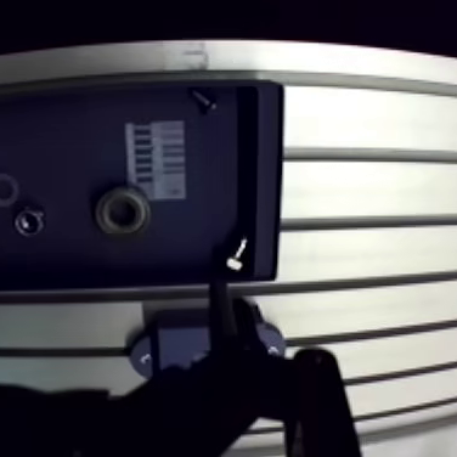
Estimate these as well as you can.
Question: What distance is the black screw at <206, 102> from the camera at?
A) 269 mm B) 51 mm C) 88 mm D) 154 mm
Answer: A

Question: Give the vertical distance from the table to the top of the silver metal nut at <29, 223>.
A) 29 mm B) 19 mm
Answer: B

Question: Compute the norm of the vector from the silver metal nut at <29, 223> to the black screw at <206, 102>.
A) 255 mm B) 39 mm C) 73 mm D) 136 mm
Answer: D

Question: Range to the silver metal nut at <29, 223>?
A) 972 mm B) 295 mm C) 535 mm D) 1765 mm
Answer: B

